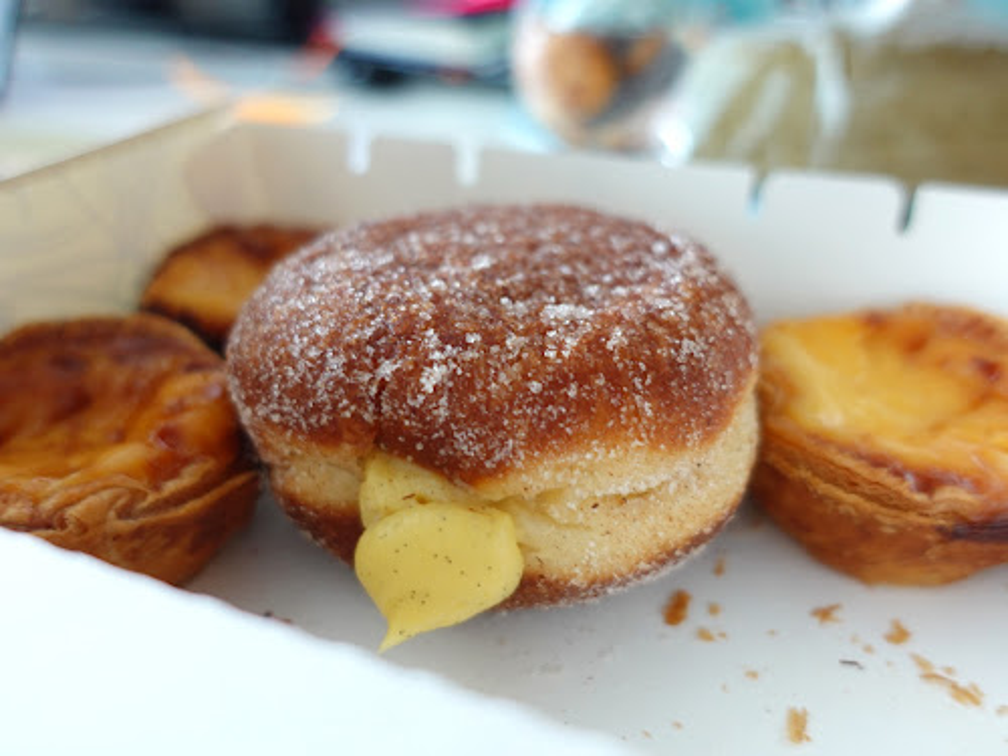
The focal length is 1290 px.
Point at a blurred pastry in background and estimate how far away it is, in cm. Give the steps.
Position in the image: (218, 275)
Edges: (150, 311), (309, 228)
Size in pixels = sqrt((309 - 150)^2 + (311 - 228)^2) = 179 px
Actual size: about 4.4 cm
Depth = focal length * actual size / size in pixels = 1290 * 4.4 / 179 = 31.7 cm
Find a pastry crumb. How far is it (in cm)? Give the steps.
Position in the image: (948, 682)
Edges: (910, 656), (982, 704)
Size in pixels = sqrt((982 - 910)^2 + (704 - 656)^2) = 87 px
Actual size: about 1.6 cm
Depth = focal length * actual size / size in pixels = 1290 * 1.6 / 87 = 23.7 cm
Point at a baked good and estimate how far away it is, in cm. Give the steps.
Position in the image: (502, 396)
Edges: (228, 371), (752, 416)
Size in pixels = sqrt((752 - 228)^2 + (416 - 371)^2) = 526 px
Actual size: about 9.5 cm
Depth = focal length * actual size / size in pixels = 1290 * 9.5 / 526 = 23.3 cm
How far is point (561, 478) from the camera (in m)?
0.223
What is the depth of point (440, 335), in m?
0.228
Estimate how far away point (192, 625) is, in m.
0.184
